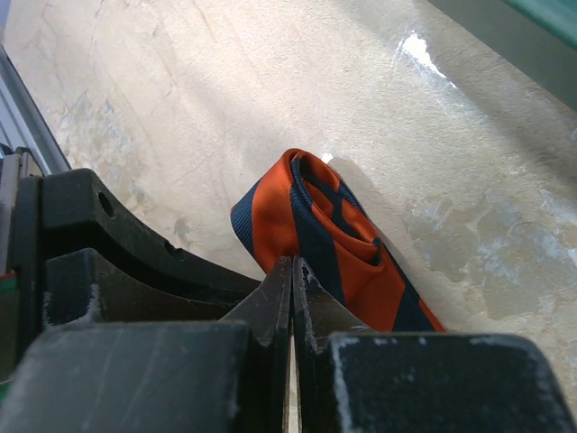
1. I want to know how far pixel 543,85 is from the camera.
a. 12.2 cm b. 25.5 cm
a
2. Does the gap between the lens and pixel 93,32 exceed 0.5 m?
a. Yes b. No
b
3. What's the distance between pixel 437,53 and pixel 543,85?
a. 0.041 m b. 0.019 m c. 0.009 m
a
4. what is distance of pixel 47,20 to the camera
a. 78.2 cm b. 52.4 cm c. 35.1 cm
c
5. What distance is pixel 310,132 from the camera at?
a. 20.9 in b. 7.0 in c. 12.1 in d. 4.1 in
b
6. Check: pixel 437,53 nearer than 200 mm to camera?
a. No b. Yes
b
